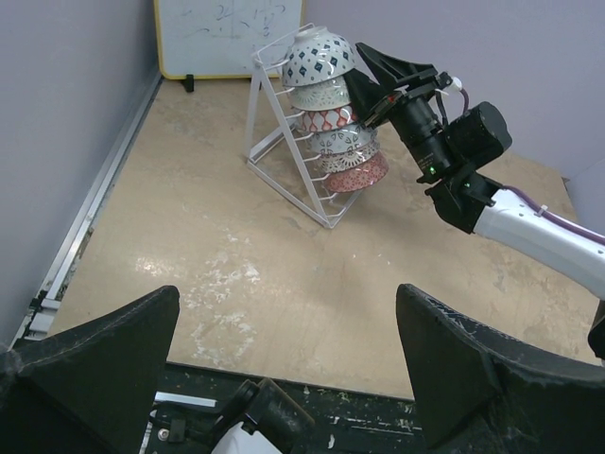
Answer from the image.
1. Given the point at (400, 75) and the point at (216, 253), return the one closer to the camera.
point at (400, 75)
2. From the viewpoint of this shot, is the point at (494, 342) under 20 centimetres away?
yes
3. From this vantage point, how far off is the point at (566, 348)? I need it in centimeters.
75.2
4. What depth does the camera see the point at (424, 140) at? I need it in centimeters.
50.1
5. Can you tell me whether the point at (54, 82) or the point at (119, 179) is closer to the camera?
point at (54, 82)
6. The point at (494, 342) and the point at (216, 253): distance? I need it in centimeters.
51.6
